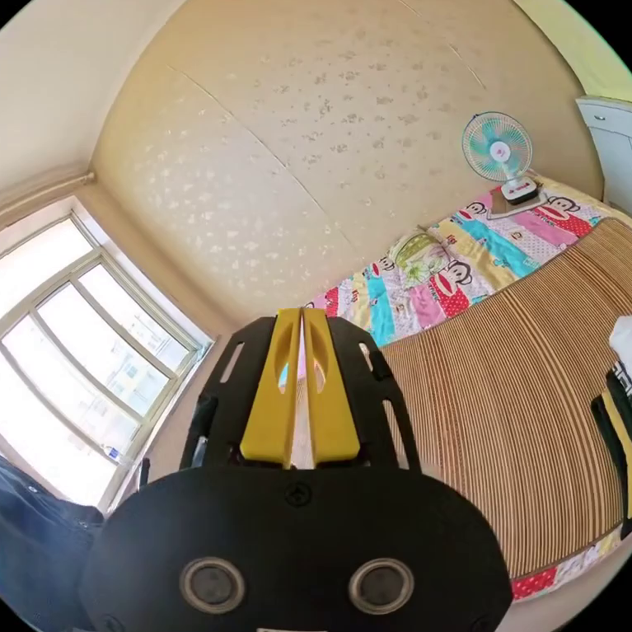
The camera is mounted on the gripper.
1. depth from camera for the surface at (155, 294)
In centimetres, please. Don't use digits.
Two hundred ten centimetres.
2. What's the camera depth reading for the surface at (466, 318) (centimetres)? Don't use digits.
Ninety-five centimetres.
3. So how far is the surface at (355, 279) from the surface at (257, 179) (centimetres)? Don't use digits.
One hundred fifteen centimetres.
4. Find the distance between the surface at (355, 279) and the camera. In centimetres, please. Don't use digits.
One hundred ninety-three centimetres.
